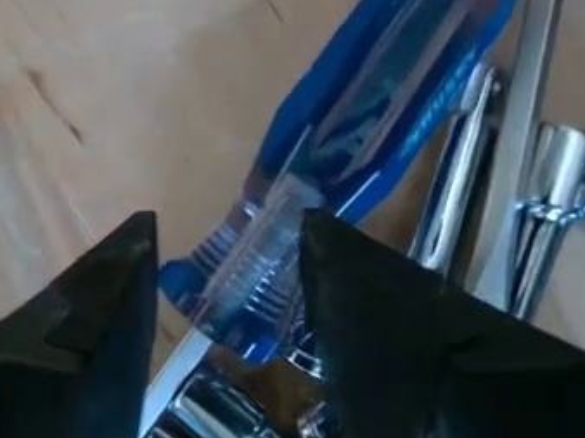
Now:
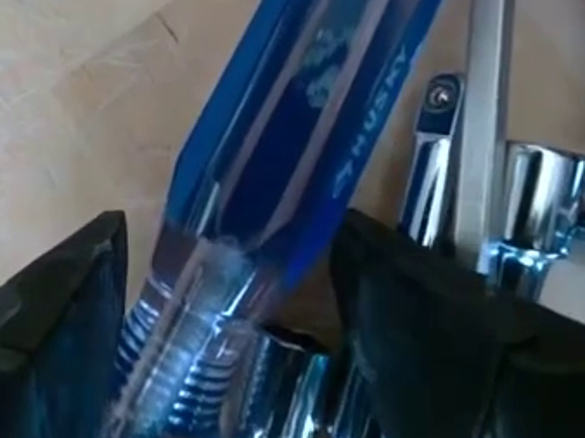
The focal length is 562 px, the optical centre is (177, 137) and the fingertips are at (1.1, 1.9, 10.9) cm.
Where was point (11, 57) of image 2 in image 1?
[138, 18]
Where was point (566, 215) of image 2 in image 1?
out of view
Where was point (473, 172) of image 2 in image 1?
[510, 145]
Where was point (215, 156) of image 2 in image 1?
[307, 116]
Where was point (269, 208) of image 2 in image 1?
[347, 158]
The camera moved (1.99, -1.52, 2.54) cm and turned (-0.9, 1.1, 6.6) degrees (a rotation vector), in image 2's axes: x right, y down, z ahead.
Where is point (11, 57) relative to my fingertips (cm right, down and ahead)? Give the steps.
Match in image 1: (138, 18)
Lens distortion: small
Corrected for the turn = (138, 18) rotated by (0.9, -1.1, -6.6) degrees = (113, 14)
Parallax in x = 113 - 11 = 102 px
Pixels from centre = 113 - 177 = -64 px
Depth = (focal length * move right - pixels from centre * move ahead) / parallax = (562 * 1.99 - (-64) * 2.54) / 102 = (1118.38 - (-162.56)) / 102 = 1280.94 / 102 = 12.6 cm
Right of the camera = (x - centre x) * depth / focal length = (11 - 177) * 12.6 / 562 = -3.7 cm
Down from the camera = (y - centre y) * depth / focal length = (57 - 137) * 12.6 / 562 = -1.8 cm
From the fingertips = (right, down, depth) - fingertips = (-3.7, -1.8, 12.6) - (1.1, 1.9, 10.9) = (-4.8, -3.7, 1.7) cm
Would closing now pinch that exact spot? no
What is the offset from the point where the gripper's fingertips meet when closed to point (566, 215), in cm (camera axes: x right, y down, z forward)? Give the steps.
Match in image 1: out of view, so can't triangulate
Depth by eye ~ 9.4 cm
Right of the camera = (x - centre x) * depth / focal length = (566 - 177) * 9.4 / 562 = 6.5 cm
Down from the camera = (y - centre y) * depth / focal length = (215 - 137) * 9.4 / 562 = 1.3 cm
From the fingertips = (right, down, depth) - fingertips = (6.5, 1.3, 9.4) - (1.1, 1.9, 10.9) = (5.4, -0.6, -1.5) cm
Would closing now pinch that exact spot? no
